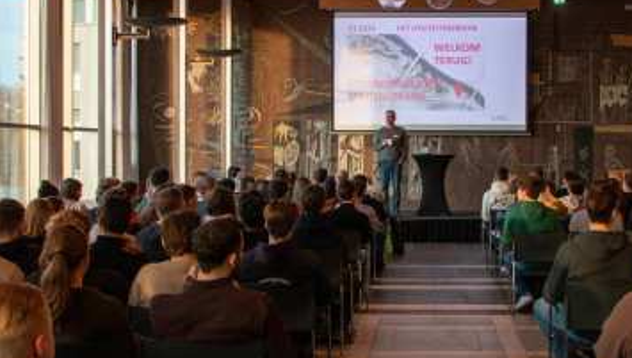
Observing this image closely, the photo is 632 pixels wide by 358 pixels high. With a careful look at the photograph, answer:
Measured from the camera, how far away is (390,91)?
21185 millimetres

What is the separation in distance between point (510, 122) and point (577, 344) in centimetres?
1483

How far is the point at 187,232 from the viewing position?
18.8 feet

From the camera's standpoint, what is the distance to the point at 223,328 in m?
4.76

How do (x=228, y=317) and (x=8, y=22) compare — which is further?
(x=8, y=22)

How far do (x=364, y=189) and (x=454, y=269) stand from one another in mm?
2208

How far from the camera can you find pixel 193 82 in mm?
21811

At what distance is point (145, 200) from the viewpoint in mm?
10377

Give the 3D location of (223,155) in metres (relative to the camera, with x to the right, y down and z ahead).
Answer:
(-1.59, -0.40, 21.10)

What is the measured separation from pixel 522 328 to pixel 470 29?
11.9 m

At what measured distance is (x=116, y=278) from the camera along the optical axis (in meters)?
5.86

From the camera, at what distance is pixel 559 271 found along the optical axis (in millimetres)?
6386

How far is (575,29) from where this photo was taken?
21.4m

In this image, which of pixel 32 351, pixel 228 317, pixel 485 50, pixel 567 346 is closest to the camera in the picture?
pixel 32 351

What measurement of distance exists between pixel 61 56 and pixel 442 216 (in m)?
6.26

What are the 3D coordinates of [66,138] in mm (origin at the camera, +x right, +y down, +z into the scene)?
(-3612, -590, 17880)

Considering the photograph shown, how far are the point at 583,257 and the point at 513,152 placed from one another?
49.7 feet

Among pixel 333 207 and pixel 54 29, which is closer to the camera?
pixel 333 207

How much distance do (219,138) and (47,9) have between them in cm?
591

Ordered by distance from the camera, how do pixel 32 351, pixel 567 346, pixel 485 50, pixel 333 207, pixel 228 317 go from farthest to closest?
pixel 485 50, pixel 333 207, pixel 567 346, pixel 228 317, pixel 32 351

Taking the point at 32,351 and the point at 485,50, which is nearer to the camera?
the point at 32,351

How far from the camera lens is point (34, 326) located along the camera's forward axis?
107 inches

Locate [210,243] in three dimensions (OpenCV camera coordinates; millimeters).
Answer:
(-411, 252, 4793)
